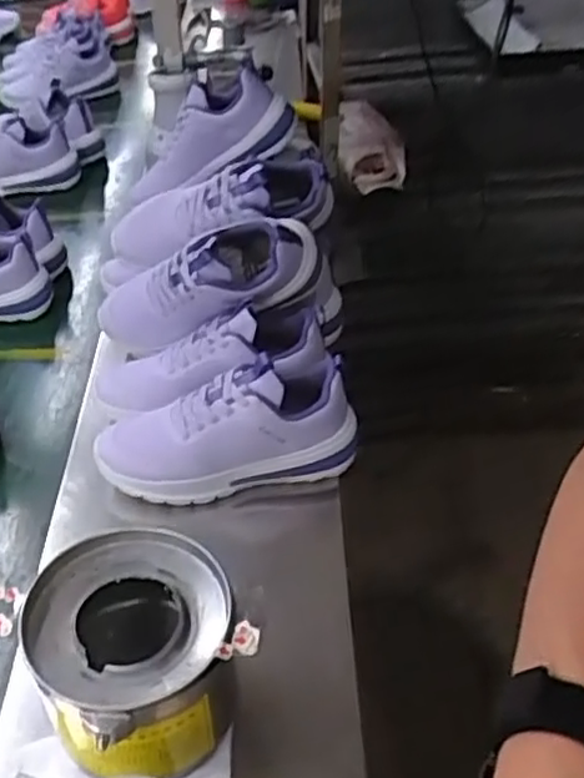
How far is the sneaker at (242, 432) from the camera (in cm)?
74.2
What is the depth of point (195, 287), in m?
0.765
